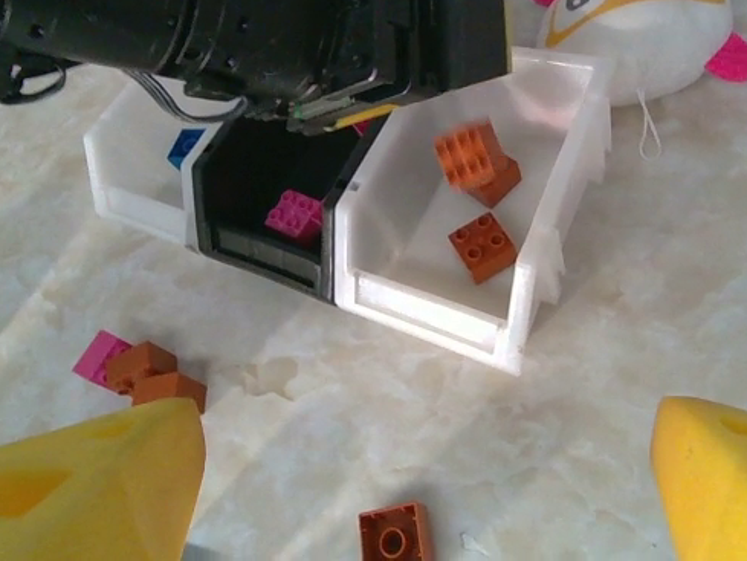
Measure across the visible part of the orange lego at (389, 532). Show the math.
True size: about 3.5 cm
Edges: (359, 535), (429, 530)
Size in pixels = sqrt((429 - 359)^2 + (535 - 530)^2) = 70 px
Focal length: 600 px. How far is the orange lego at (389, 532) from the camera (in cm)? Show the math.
Depth = focal length * true size / size in pixels = 600 * 3.5 / 70 = 30.0 cm
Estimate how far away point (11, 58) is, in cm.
17.1
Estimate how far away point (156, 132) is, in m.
0.499
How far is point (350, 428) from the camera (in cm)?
35.4
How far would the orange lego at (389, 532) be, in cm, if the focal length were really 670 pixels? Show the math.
Depth = focal length * true size / size in pixels = 670 * 3.5 / 70 = 33.5 cm
